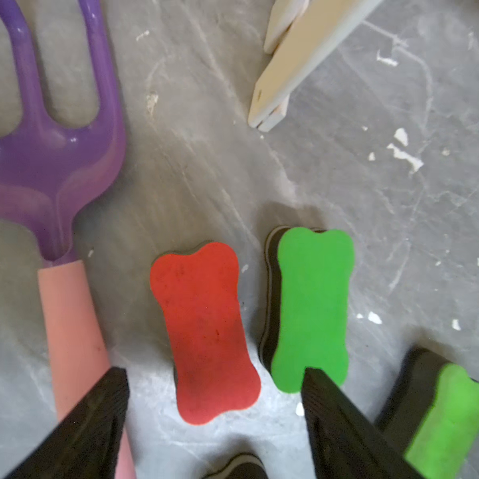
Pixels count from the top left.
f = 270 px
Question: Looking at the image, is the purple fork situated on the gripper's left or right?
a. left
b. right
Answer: a

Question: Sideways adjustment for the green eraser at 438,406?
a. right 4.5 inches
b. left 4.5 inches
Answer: a

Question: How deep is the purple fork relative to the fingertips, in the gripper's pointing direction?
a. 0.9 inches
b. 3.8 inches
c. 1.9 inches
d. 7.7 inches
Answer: c

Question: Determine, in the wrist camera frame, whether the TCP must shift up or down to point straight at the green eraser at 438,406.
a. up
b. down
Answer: b

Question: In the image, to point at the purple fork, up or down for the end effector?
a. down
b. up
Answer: b

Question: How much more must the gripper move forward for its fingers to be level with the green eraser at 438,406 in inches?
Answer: 0.8 inches

